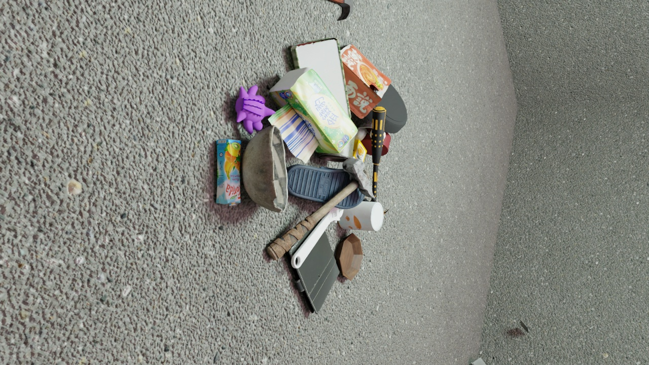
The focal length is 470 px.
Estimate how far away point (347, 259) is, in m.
1.31
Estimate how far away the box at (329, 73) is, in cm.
112.1
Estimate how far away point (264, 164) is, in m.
0.90
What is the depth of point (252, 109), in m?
0.91
